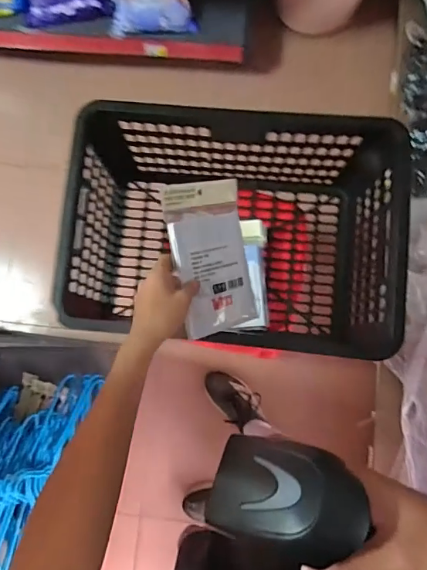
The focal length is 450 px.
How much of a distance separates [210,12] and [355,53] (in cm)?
47.6

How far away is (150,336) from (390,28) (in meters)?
1.357

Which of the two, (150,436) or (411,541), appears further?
(150,436)

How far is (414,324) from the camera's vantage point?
0.920 m

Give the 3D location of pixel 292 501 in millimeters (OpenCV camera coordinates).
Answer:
(48, 133, 278)

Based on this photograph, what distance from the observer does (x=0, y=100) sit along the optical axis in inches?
83.00

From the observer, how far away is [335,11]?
135.4 cm

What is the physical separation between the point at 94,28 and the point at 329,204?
89.8 centimetres

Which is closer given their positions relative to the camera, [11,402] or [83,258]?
[83,258]

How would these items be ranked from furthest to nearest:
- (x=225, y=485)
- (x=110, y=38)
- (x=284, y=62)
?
(x=284, y=62)
(x=110, y=38)
(x=225, y=485)

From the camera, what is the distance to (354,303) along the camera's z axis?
798 mm

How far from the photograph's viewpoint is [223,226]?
61.0 centimetres

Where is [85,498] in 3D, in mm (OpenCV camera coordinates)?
(-107, 178, 366)

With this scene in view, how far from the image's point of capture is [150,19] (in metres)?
1.221

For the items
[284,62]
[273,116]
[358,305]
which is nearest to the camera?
[273,116]

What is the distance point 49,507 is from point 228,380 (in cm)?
92.3

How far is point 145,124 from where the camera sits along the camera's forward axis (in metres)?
0.710

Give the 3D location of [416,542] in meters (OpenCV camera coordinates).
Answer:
(0.123, 0.157, 0.280)

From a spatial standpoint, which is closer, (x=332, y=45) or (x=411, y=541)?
(x=411, y=541)

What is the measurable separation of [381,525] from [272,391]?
1.051 meters

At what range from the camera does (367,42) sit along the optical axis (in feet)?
4.621

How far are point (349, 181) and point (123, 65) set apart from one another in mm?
854

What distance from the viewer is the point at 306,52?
1.419m
